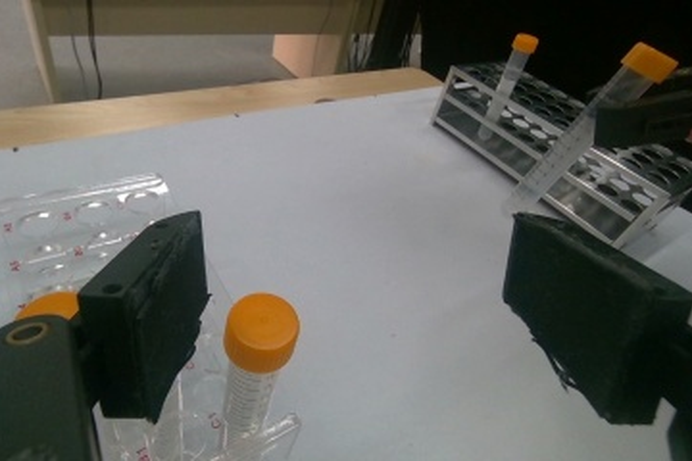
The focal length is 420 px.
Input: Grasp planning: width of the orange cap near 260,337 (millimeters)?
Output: about 20 mm
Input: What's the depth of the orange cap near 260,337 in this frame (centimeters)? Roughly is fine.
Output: about 11 cm
